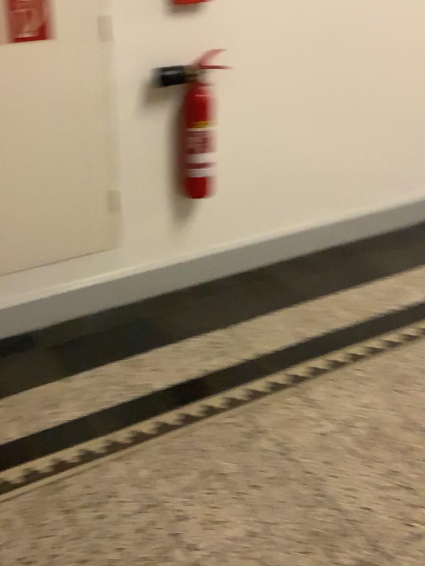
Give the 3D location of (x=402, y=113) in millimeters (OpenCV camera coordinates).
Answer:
(753, -672, 2986)

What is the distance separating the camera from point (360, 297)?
114 inches

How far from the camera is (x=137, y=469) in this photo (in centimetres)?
206

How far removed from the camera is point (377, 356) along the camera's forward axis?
8.35 ft

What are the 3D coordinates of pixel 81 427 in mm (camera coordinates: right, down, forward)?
(-378, 415, 2204)

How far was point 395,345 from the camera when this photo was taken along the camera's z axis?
260cm

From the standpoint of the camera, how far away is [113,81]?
237cm

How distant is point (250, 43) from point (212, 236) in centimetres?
72

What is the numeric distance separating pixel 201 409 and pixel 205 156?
903 mm

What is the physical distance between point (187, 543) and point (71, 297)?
1.07 metres

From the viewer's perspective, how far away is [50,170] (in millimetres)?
2403

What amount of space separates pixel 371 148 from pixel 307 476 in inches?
57.1

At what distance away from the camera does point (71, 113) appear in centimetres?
235

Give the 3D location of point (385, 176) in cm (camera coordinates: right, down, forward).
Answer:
(70, -43, 309)

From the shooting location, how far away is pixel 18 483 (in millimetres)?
1996

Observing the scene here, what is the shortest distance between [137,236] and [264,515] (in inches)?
43.9

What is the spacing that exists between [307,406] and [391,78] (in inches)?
53.1

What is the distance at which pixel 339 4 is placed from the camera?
8.63ft
